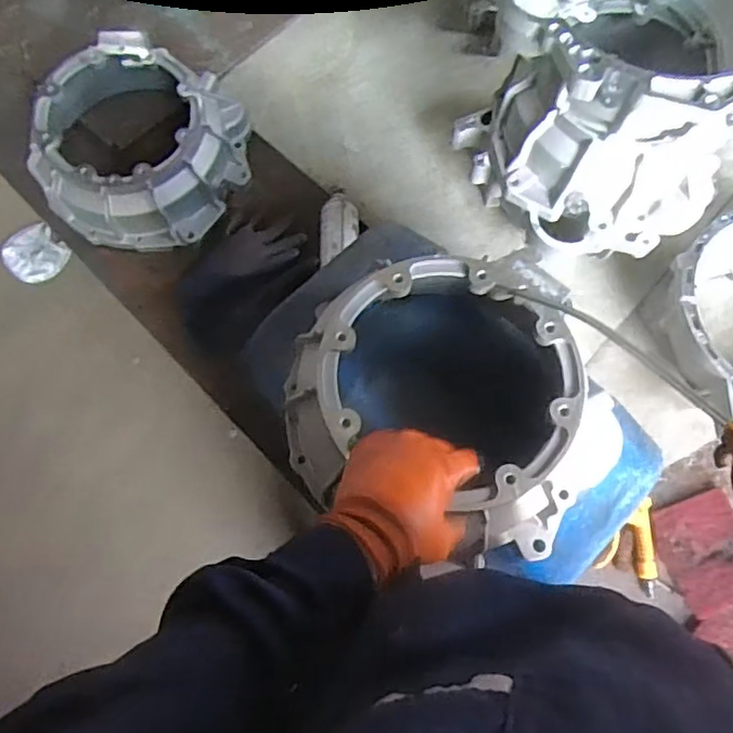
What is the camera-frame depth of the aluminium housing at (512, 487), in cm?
60.8
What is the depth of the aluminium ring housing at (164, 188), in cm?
95.9
